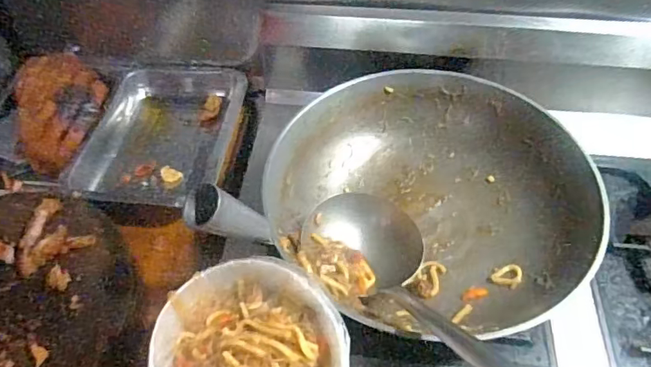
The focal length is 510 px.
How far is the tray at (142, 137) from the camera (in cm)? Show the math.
Opposite edges: (61, 184), (244, 73)
True size ≈ 29.4 cm
Size in the image = √((244 - 61)² + (184 - 73)²) = 214 px
Depth = focal length · true size / size in the image = 510 · 29.4 / 214 = 70.1 cm
